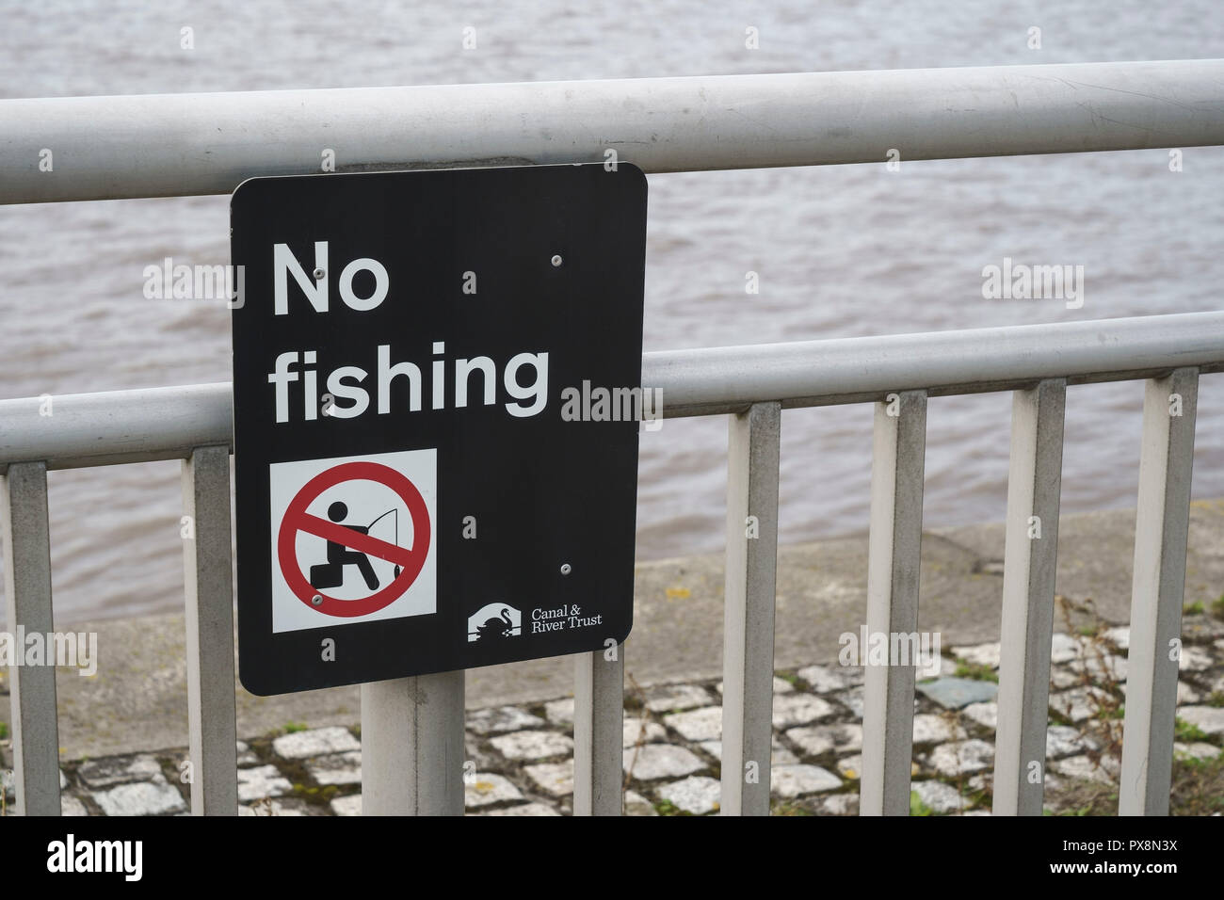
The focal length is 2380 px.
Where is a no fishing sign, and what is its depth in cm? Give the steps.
Location: (436, 420)
Endpoints: (388, 677), (480, 170)
Apparent size = √((480 − 388)² + (677 − 170)²) = 515 px
Real size ≈ 37.0 cm
Depth = focal length × real size ÷ apparent size = 2380 × 37.0 ÷ 515 = 171.0 cm
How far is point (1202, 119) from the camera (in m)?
1.870
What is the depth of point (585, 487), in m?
1.780
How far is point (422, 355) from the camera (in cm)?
168.2
